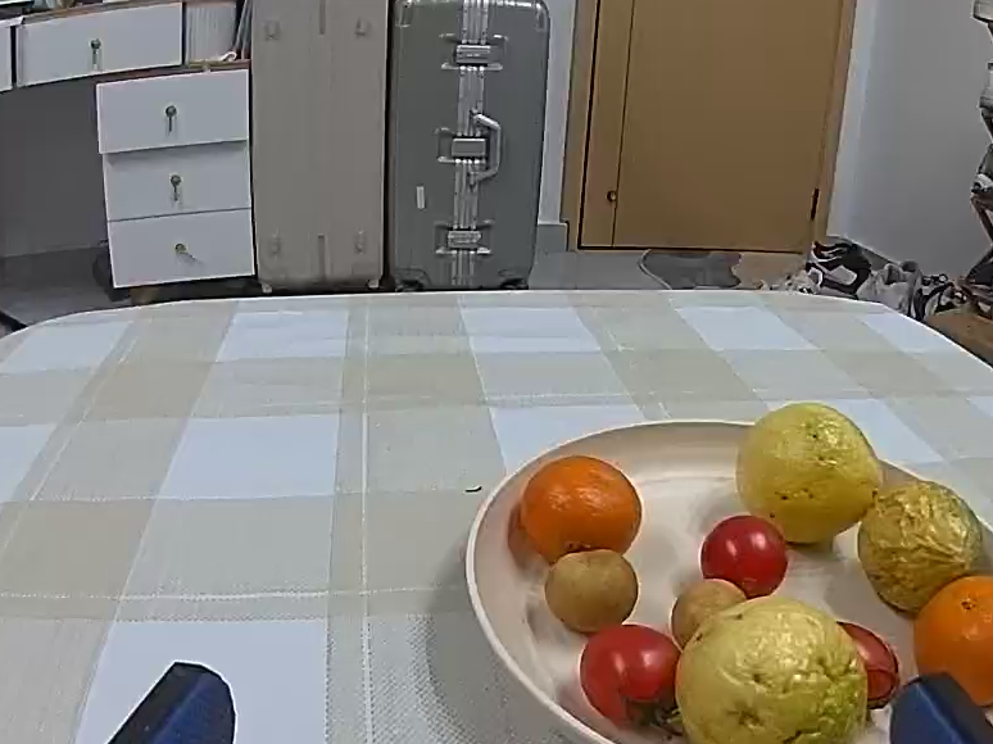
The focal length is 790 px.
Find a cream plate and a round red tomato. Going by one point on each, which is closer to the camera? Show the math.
Cream plate: at (683, 463), depth ≈ 38.2 cm
Round red tomato: at (747, 549), depth ≈ 29.7 cm
Compare the depths: 29.7 < 38.2
Closer to the camera: round red tomato
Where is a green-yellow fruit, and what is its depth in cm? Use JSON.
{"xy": [769, 683], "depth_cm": 20.1}
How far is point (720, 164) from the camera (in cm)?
266.1
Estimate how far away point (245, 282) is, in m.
1.991
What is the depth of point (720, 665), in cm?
20.9
